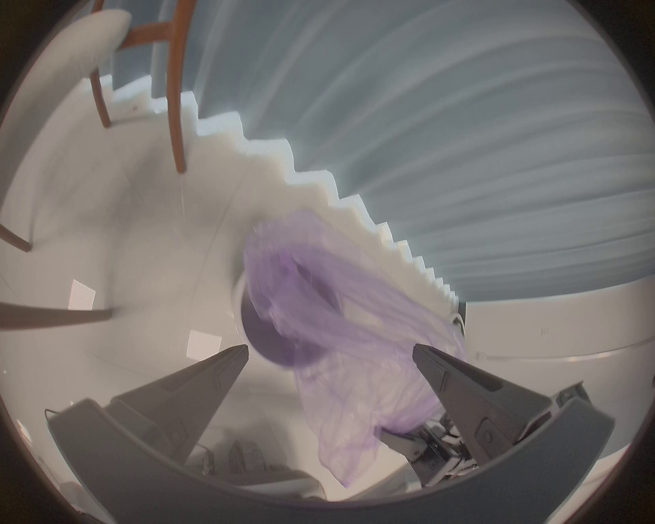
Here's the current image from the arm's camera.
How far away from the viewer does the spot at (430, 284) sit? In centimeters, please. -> ~121.2 centimeters
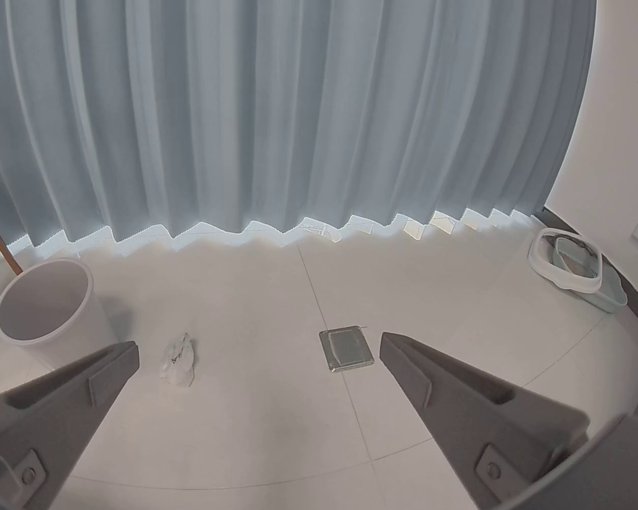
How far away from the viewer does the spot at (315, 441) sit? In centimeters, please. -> ~49.1 centimeters
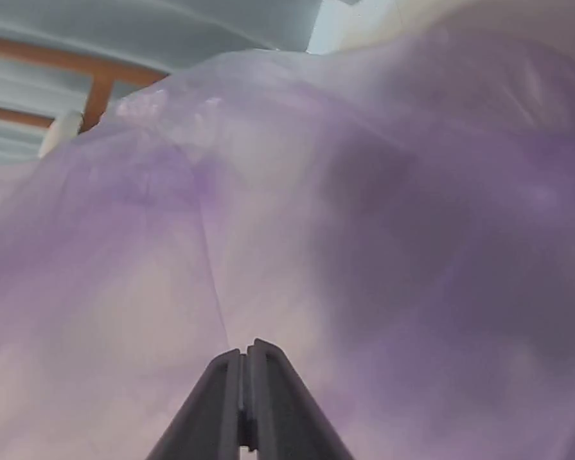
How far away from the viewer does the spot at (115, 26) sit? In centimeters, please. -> ~52.7 centimeters
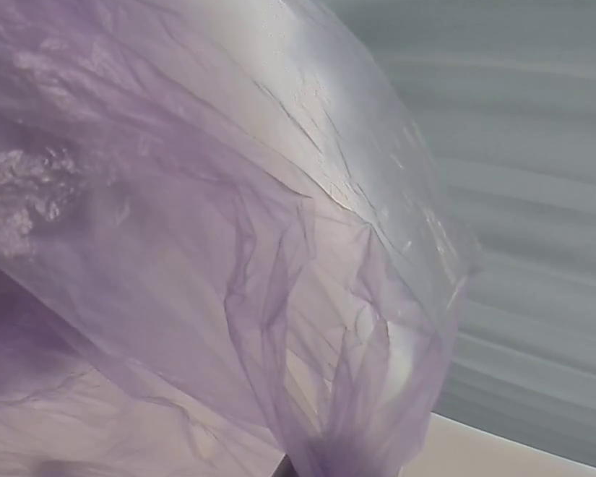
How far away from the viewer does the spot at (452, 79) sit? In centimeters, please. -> ~53.3 centimeters
